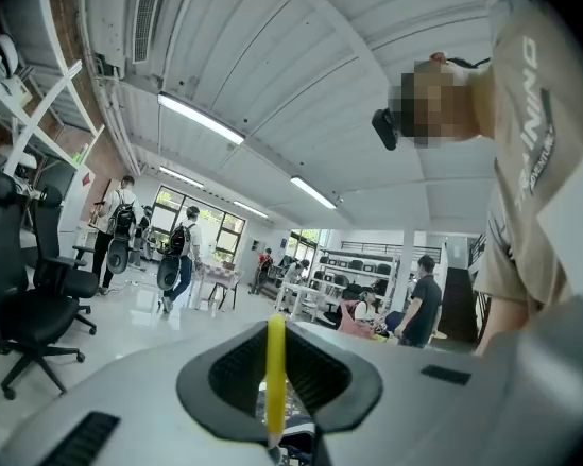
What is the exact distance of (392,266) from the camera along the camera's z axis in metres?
2.926

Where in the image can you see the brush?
(276, 361)

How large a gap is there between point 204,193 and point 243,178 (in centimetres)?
210.2

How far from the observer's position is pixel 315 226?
487.4 centimetres

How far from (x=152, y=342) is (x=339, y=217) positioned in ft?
15.097

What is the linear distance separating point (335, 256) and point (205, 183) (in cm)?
411.0

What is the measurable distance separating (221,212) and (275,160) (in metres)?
3.106

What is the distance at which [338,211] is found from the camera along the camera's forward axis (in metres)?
3.873

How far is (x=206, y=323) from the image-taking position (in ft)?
6.466

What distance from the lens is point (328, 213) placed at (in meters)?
4.433

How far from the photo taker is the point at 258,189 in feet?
13.302

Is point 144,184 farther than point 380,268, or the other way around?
point 144,184

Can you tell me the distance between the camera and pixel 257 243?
195.84 inches

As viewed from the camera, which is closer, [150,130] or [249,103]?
[249,103]

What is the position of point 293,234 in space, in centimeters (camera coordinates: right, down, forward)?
(6.9, 3.2, 510.4)

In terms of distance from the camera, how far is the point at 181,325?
160.6 centimetres

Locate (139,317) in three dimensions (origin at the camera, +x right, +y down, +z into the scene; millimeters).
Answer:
(-1785, 999, 1259)

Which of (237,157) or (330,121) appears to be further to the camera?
(237,157)
